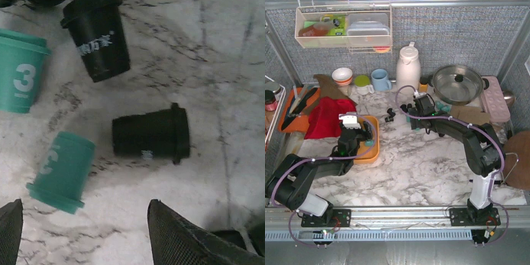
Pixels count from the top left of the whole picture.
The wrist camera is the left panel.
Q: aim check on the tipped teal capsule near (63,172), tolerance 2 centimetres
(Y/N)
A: Y
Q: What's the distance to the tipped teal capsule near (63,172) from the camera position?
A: approximately 16.8 centimetres
